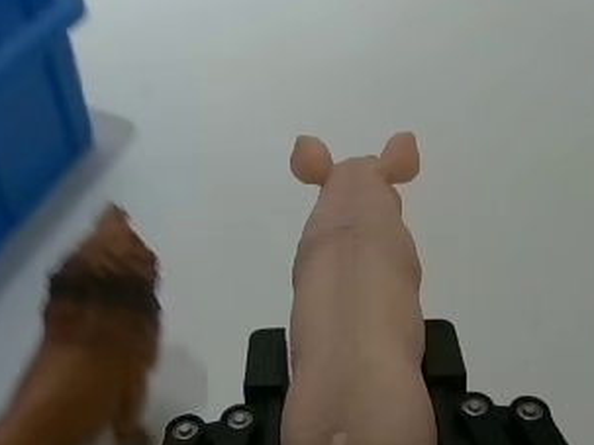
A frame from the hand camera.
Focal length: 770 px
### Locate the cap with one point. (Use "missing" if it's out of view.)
missing

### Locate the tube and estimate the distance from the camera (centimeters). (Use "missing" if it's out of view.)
missing

### Please report the distance between the lens and the pink pig doll. A rough figure will do. (Use "missing" if it's out of view.)
16 cm.

### How far off is point (x=12, y=124) from whoever took this picture? A rough figure will do.
30 cm.

### Point (x=195, y=65) is it farther from camera than point (x=312, y=159)?
Yes.

